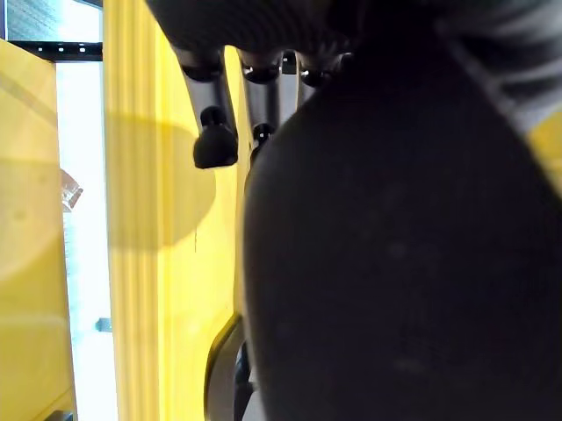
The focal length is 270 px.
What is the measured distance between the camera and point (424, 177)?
0.148ft

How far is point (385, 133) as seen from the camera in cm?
4.8

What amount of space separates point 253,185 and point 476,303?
0.046 meters

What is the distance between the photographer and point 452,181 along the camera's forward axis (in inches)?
1.72

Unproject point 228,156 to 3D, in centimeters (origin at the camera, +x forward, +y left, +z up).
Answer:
(11.5, 2.4, 3.0)

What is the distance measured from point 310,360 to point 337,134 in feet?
0.137

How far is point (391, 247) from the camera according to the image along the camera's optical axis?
1.82 inches

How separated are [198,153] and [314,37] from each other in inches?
2.76

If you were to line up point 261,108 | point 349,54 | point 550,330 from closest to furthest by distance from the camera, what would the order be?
point 550,330, point 349,54, point 261,108

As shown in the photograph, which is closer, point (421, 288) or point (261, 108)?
point (421, 288)

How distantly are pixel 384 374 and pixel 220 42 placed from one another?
8.2 centimetres

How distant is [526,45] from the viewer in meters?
0.040

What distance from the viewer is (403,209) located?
4.6 cm

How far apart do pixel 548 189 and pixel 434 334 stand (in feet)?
0.089

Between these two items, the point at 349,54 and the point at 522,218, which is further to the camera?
the point at 349,54

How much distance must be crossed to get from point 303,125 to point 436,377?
5.0 centimetres

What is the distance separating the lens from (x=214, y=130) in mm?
112

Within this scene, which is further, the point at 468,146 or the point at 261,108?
the point at 261,108

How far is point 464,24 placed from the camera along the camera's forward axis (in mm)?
41

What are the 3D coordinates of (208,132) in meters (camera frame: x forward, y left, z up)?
(0.111, 0.032, 0.038)

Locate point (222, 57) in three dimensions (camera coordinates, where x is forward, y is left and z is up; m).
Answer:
(0.097, 0.023, 0.060)

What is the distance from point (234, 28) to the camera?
0.063 m

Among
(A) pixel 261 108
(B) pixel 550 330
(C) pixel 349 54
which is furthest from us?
(A) pixel 261 108
